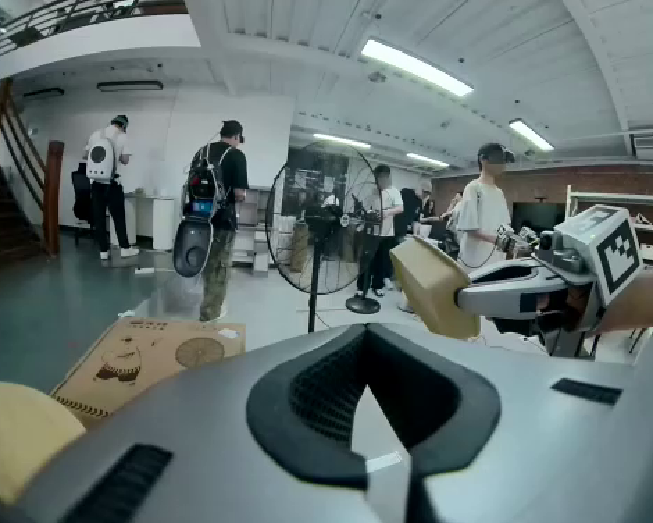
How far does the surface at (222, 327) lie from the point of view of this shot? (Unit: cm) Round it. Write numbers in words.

one hundred twenty-eight centimetres

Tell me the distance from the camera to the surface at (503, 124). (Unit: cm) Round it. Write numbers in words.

two hundred thirty-five centimetres

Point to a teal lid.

teal lid not found

